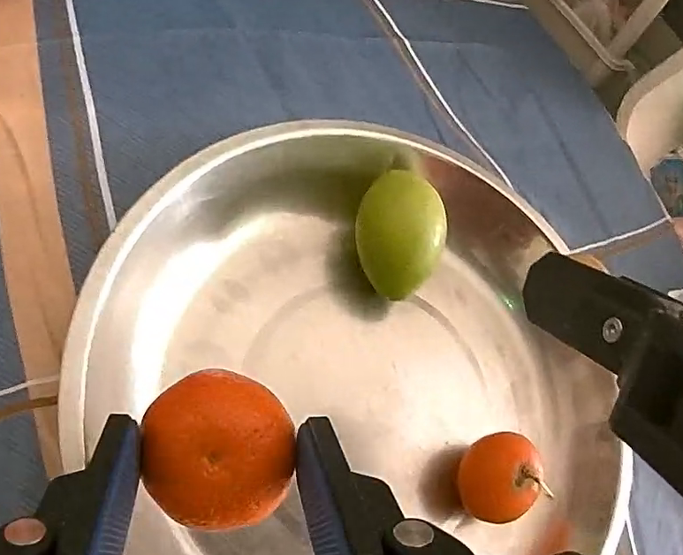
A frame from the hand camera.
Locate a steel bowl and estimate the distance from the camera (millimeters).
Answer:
column 115, row 300, 159 millimeters
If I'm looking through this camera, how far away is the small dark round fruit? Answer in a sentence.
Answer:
I can't find the small dark round fruit in this picture.
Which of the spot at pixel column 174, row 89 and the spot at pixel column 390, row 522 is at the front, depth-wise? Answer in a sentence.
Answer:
The spot at pixel column 390, row 522 is nearer the lens.
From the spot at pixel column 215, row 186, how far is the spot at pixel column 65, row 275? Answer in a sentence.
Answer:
That's roughly 64 millimeters.
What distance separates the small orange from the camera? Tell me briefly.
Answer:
Roughly 187 millimeters from the viewpoint.
